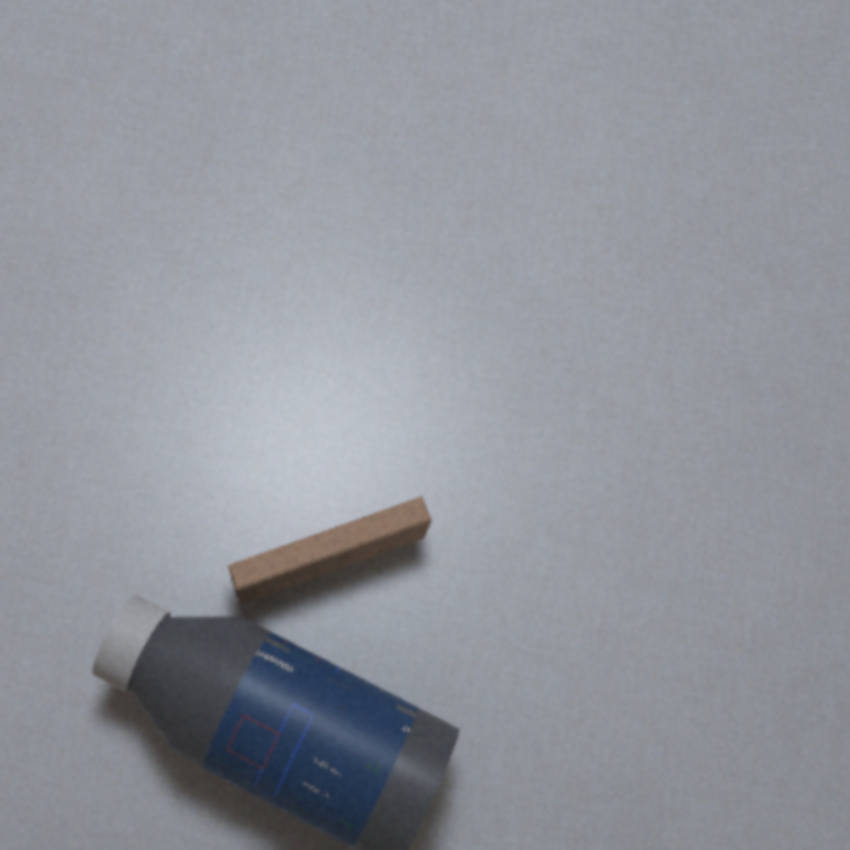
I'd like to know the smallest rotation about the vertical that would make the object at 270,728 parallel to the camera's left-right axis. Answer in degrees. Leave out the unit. 25
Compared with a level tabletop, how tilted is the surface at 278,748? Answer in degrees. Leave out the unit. 22
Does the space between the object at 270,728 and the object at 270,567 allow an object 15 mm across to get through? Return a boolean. false
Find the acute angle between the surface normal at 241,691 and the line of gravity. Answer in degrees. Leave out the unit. 2
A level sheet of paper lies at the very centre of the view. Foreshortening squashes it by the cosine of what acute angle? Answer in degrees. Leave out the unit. 19
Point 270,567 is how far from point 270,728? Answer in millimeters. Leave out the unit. 58
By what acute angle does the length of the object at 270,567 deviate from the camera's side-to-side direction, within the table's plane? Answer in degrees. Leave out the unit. 22
